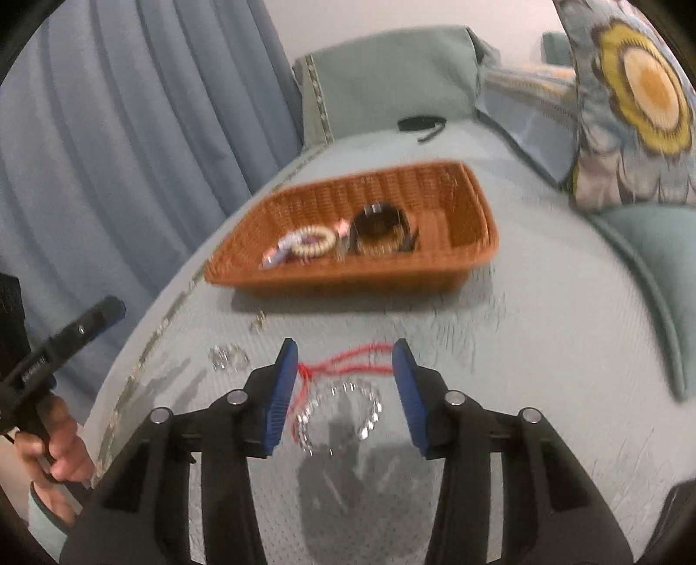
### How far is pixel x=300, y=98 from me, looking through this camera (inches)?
I'd say 40.5 in.

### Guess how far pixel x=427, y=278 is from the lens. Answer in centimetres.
Approximately 20.1 cm.

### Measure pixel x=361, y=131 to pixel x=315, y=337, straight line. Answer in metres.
About 0.991 m.

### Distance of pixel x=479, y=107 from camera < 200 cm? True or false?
True

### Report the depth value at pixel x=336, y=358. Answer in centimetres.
Roughly 21.1 cm.

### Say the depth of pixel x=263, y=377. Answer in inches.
Around 3.5 in.

